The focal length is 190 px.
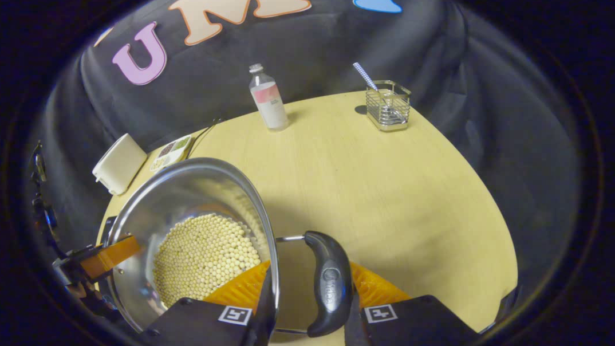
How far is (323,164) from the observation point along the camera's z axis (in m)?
0.342

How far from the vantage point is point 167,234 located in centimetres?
20.0

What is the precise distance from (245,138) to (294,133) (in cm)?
13.5

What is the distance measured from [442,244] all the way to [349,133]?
1.026 feet

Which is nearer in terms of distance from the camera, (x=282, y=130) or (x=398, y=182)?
(x=398, y=182)

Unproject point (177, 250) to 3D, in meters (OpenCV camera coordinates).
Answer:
(-0.179, 0.117, 0.184)

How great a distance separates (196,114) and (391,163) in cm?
64.9

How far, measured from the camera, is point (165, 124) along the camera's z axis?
542 millimetres

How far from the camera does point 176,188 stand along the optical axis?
0.194 m

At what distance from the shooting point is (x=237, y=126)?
1.724 feet

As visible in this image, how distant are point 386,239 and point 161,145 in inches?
34.41

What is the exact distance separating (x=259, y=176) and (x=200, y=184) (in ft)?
0.522

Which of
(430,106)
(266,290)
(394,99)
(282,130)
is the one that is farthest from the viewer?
(430,106)

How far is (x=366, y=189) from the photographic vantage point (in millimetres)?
284

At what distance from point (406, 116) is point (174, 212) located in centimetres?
48.6

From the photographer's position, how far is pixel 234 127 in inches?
20.59

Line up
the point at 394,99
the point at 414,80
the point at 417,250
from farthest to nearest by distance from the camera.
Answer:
1. the point at 414,80
2. the point at 394,99
3. the point at 417,250

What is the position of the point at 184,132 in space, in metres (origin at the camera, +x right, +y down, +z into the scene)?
(-0.489, -0.193, 0.599)

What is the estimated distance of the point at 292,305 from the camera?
169 millimetres

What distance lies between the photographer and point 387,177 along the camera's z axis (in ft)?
0.962

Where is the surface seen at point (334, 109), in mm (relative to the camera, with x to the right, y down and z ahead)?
(78, -208, 494)

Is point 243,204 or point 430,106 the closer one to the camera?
point 243,204

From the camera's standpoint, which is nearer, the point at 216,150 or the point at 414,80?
the point at 216,150
